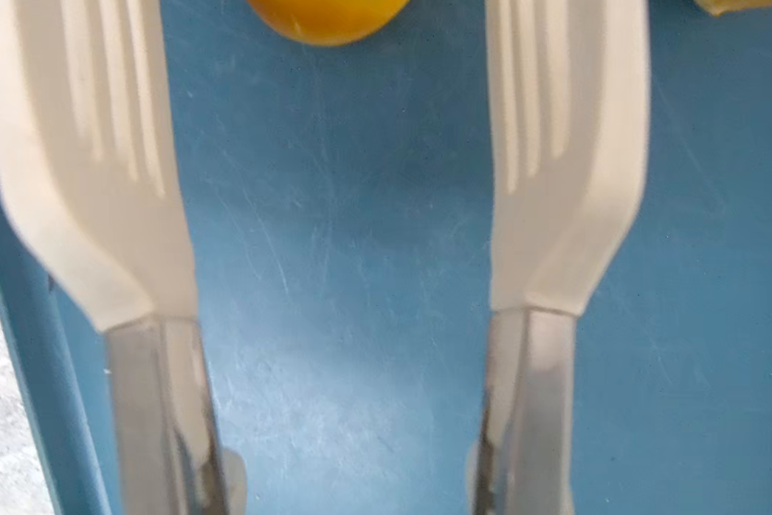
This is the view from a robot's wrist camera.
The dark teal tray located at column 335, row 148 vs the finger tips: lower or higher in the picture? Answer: higher
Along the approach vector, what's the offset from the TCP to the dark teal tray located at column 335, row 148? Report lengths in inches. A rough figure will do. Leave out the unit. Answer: 3
